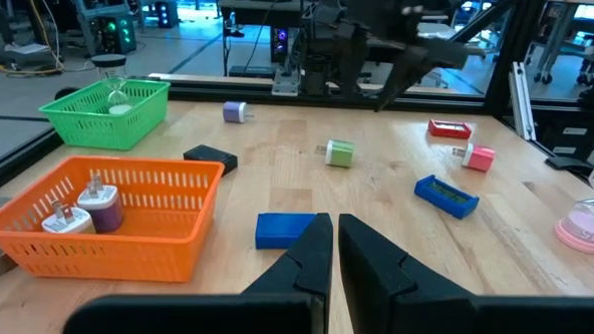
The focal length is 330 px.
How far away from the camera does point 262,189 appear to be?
384mm

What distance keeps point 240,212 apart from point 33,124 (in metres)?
2.764

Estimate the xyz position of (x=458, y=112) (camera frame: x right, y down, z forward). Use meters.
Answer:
(0.320, -0.107, 0.637)

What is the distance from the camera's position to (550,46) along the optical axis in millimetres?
3687

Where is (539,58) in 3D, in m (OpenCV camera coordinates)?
(2.992, -1.338, 3.925)

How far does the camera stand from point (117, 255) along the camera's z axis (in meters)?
0.236

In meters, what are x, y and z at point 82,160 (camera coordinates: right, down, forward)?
(-0.207, -0.006, 0.315)

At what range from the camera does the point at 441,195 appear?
1.194ft

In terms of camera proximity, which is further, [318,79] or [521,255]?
[318,79]

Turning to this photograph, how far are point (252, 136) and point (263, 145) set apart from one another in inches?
1.39

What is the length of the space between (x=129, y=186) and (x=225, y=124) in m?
0.234

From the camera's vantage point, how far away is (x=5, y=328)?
0.224 m

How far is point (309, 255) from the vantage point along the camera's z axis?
0.244 feet

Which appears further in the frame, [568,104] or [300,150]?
[568,104]

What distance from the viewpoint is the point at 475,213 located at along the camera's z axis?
36.1 cm

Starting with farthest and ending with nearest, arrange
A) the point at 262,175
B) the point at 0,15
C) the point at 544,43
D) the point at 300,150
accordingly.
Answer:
1. the point at 544,43
2. the point at 0,15
3. the point at 300,150
4. the point at 262,175

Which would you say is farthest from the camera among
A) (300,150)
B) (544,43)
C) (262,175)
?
(544,43)

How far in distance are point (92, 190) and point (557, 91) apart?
404.9 centimetres

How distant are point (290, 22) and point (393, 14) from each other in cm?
73.5

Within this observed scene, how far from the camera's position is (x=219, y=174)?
0.997ft

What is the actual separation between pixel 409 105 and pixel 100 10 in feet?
13.850

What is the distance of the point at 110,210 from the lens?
0.298 metres

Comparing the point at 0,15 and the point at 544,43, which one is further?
the point at 544,43
